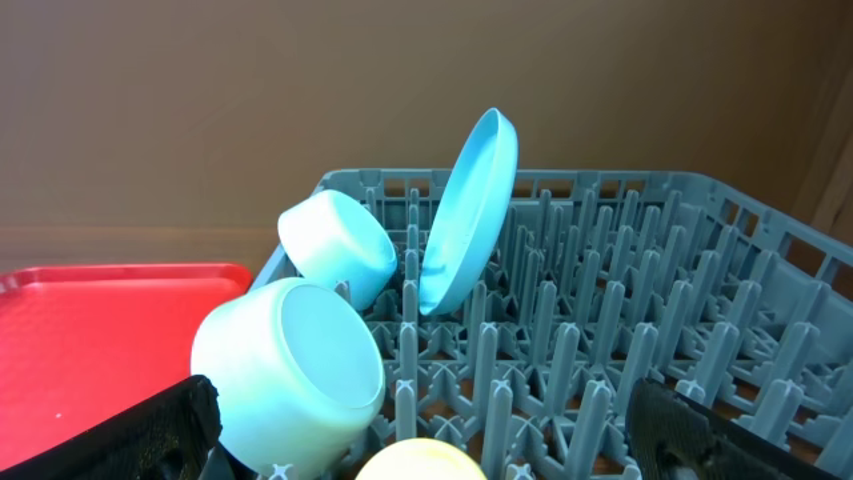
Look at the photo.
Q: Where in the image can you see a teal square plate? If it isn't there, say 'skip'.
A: skip
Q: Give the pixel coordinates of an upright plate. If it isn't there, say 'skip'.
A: 467,200
